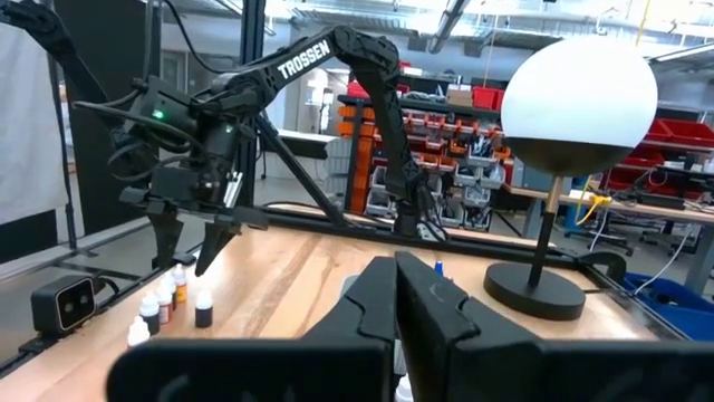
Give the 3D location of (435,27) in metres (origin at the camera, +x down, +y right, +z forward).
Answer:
(-2.228, 0.975, 4.581)

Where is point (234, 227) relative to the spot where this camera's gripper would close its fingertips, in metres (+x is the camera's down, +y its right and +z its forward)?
(0.011, -0.166, 0.345)

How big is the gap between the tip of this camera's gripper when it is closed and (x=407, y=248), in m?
0.656

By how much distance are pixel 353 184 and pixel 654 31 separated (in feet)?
13.743

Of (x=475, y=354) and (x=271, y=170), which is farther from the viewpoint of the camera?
(x=271, y=170)

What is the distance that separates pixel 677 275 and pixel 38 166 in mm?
4668

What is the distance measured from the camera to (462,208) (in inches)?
91.53

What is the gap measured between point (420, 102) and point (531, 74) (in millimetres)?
1834

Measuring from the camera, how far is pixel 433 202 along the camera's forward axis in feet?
2.566

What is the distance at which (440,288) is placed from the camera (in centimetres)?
7.9

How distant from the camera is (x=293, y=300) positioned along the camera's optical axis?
1.633ft

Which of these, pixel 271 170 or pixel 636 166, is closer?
pixel 636 166

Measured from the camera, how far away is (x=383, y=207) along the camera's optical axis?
7.929ft

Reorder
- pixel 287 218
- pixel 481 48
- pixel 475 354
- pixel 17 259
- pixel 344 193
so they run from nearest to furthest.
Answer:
pixel 475 354
pixel 287 218
pixel 17 259
pixel 344 193
pixel 481 48

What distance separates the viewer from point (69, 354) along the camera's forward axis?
34.8 centimetres

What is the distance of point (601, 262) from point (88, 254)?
9.287 ft

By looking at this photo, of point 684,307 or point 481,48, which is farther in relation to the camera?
point 481,48

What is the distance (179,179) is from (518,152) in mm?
475

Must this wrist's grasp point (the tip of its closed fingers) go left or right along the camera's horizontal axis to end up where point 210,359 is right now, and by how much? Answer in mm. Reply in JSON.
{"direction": "left", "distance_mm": 25}

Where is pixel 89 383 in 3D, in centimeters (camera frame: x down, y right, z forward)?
(15.9, -23.8, 31.8)

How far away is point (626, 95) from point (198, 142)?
549mm

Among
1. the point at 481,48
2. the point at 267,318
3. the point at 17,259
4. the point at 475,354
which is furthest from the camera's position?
the point at 481,48

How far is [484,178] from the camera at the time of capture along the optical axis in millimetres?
2236

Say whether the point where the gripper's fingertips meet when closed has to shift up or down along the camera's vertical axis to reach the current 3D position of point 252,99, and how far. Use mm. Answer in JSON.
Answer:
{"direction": "up", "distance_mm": 154}

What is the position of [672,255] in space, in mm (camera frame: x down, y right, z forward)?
(511, 3091, 3549)

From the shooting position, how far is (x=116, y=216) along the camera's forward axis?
275.8 centimetres

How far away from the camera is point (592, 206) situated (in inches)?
83.87
